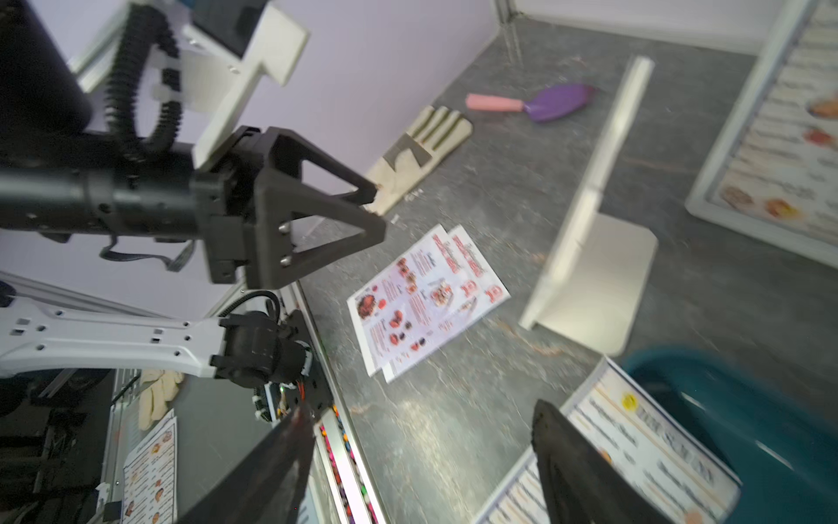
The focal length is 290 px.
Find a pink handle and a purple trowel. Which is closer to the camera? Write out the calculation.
Pink handle: at (481, 102), depth ≈ 53.2 cm
Purple trowel: at (563, 99), depth ≈ 47.8 cm
Comparison: 47.8 < 53.2
Closer: purple trowel
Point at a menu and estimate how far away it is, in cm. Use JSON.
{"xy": [149, 474], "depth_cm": 56.4}
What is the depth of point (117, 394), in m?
0.740
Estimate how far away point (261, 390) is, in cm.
51.0
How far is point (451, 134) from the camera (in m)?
0.565
